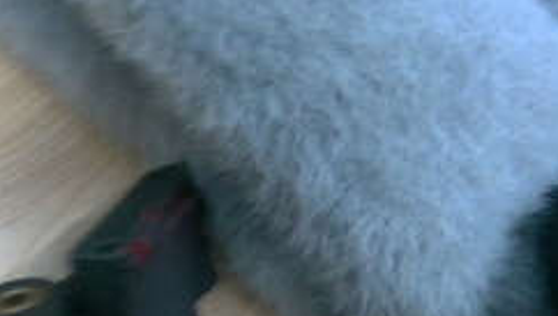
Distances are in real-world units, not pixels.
How much distance lies between the spot at (469,123) and the spot at (169,5), point to point? A rough figure will do. Tell me briefly.
Answer:
Close to 5 cm.
Length of the straight line joining the spot at (390,26) and the spot at (547,84)? A rough figure will do. Tell me briefly.
Answer:
roughly 3 cm
Is it more than 5 cm from the camera to the spot at (390,26)?
Answer:
Yes
Distance between the spot at (506,81) and the spot at (222,162) please
A rough figure will do. Tell me briefly.
Answer:
Around 5 cm.
